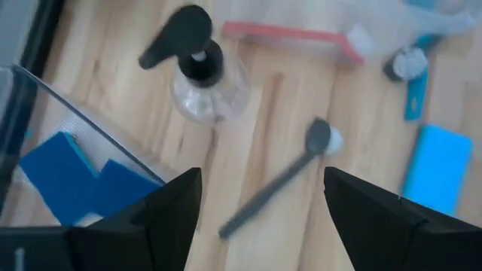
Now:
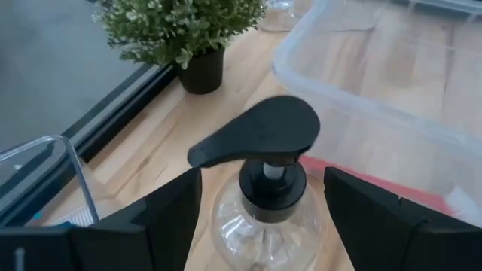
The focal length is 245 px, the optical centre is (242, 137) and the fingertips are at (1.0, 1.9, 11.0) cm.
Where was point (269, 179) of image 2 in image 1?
[198, 61]
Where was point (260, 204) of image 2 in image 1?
[199, 77]
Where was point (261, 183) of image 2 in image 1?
[194, 65]
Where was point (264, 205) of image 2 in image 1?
[202, 77]
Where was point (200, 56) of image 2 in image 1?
out of view
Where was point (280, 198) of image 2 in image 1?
[210, 69]
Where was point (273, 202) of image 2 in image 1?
[207, 73]
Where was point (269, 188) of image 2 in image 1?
[201, 66]
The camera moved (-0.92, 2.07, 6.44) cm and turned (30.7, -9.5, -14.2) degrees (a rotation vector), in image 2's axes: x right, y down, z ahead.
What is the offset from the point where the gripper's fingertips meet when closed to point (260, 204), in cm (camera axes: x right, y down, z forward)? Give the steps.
Match in image 1: (199, 77)
Lens distortion: small
With the camera's turn undone = (199, 77) rotated by (-30.7, 9.5, 14.2) degrees = (240, 207)
Shift in x = 240 - 260 = -20 px
Pixels from centre = 240 - 242 = -2 px
Depth = (focal length * move right - pixels from centre * move ahead) / shift = (245 * (-0.92) - (-2) * 6.44) / (-20) = (-225.4 - (-12.88)) / (-20) = -212.52 / (-20) = 10.6 cm
Right of the camera = (x - centre x) * depth / focal length = (260 - 242) * 10.6 / 245 = 0.8 cm
Down from the camera = (y - centre y) * depth / focal length = (204 - 137) * 10.6 / 245 = 2.9 cm
From the fingertips = (right, down, depth) - fingertips = (0.8, 2.9, 10.6) - (1.0, 1.9, 11.0) = (-0.2, 1.0, -0.4) cm
Between the fingers? yes
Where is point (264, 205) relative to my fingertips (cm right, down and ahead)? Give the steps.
Match in image 1: (202, 77)
Lens distortion: small
With the camera's turn undone = (202, 77) rotated by (-30.7, 9.5, 14.2) degrees = (243, 208)
Shift in x = 243 - 264 = -21 px
Pixels from centre = 243 - 242 = 1 px
Depth = (focal length * move right - pixels from centre * move ahead) / shift = (245 * (-0.92) - 1 * 6.44) / (-21) = (-225.4 - 6.44) / (-21) = -231.84 / (-21) = 11.0 cm
Right of the camera = (x - centre x) * depth / focal length = (264 - 242) * 11.0 / 245 = 1.0 cm
Down from the camera = (y - centre y) * depth / focal length = (205 - 137) * 11.0 / 245 = 3.1 cm
From the fingertips = (right, down, depth) - fingertips = (1.0, 3.1, 11.0) - (1.0, 1.9, 11.0) = (0.0, 1.2, 0.0) cm
Between the fingers? maybe
